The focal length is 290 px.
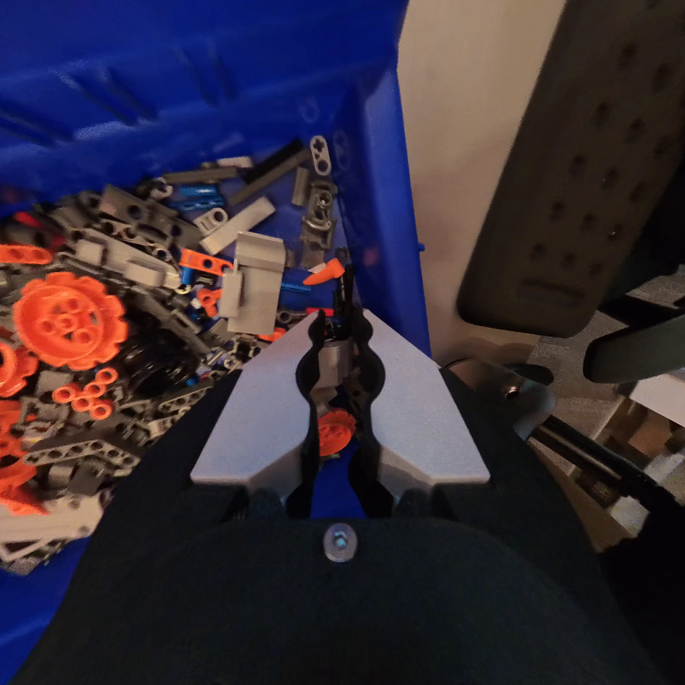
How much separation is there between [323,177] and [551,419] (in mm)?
293

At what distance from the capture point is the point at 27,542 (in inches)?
6.21

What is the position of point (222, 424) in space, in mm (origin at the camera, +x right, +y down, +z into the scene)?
(-32, 22, 76)

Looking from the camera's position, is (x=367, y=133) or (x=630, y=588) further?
(x=630, y=588)

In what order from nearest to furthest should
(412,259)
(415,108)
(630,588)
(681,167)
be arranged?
1. (412,259)
2. (415,108)
3. (681,167)
4. (630,588)

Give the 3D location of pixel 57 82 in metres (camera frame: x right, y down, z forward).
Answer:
(-0.061, -0.056, 0.062)

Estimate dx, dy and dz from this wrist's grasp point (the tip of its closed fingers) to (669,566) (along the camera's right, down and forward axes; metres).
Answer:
(0.246, 0.183, 0.064)

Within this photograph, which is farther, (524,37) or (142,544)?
(524,37)

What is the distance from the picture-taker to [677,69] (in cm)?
13.7

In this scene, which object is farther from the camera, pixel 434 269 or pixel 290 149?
pixel 434 269

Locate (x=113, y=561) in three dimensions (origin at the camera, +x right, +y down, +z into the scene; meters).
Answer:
(-0.040, 0.038, 0.050)

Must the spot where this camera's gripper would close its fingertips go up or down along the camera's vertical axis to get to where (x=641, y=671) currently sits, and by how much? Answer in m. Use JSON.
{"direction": "down", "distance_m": 0.061}

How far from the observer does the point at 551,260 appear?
16.7cm

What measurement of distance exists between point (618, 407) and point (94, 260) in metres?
1.91

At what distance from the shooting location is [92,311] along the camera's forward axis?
12.2cm

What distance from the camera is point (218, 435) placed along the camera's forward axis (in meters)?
0.07

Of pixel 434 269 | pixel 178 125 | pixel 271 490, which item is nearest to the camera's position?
pixel 271 490

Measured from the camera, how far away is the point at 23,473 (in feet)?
0.43

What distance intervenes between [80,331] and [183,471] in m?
0.10

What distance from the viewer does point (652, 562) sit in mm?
226

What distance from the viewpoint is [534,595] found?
43mm

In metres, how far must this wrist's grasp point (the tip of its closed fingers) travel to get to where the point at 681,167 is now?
0.26

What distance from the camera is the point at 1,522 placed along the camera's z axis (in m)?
0.14

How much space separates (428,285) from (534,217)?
64 millimetres

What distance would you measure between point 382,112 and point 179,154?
77 millimetres

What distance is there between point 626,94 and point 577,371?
56.01 inches

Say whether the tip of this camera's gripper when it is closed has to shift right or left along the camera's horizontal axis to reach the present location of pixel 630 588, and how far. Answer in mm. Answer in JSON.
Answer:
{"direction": "right", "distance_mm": 230}
